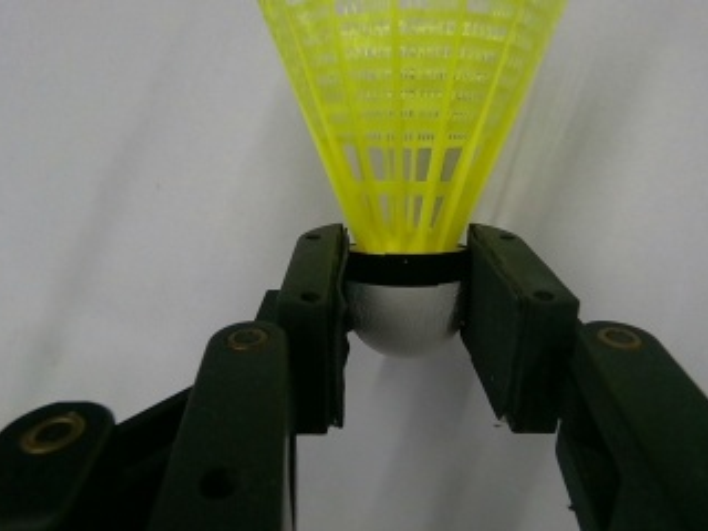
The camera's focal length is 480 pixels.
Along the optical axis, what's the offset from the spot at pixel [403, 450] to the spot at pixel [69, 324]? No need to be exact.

~4 cm

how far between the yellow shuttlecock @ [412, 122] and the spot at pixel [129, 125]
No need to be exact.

~13 cm

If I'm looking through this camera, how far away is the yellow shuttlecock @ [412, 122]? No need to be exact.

~7 cm

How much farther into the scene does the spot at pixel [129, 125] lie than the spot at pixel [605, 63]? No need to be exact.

~4 cm

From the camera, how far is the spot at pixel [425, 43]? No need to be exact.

~7 cm

